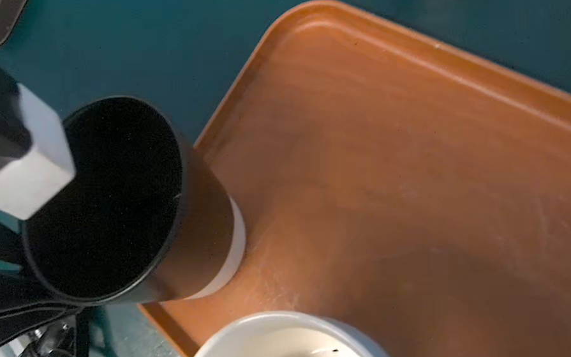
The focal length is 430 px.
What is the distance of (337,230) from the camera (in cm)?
25.8

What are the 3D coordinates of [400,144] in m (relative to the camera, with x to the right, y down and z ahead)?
(0.062, -0.017, 0.262)

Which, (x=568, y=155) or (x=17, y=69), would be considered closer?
(x=568, y=155)

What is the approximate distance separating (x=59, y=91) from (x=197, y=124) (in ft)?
0.500

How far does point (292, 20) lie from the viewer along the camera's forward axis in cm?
29.8

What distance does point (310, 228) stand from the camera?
262 millimetres

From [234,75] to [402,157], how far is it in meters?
0.127

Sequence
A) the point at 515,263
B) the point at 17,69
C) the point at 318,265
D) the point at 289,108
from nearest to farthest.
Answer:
the point at 515,263 < the point at 318,265 < the point at 289,108 < the point at 17,69

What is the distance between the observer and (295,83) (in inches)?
11.49

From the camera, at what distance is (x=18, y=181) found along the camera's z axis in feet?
0.393

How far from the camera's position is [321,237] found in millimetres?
259

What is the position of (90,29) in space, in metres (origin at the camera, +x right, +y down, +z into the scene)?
(-0.175, -0.125, 0.370)

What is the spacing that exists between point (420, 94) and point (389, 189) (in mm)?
54

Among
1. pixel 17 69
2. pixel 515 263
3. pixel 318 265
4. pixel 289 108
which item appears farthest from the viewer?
pixel 17 69

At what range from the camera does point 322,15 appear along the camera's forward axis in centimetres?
29.6

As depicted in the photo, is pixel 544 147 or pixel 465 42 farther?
pixel 465 42

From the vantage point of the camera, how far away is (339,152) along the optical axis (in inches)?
10.66

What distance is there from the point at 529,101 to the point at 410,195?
0.070 meters

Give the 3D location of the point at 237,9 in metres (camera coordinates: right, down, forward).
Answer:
(-0.038, -0.115, 0.326)

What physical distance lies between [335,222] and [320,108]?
0.226 ft

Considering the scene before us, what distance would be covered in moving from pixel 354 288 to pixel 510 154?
0.100m

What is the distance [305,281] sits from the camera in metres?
0.254
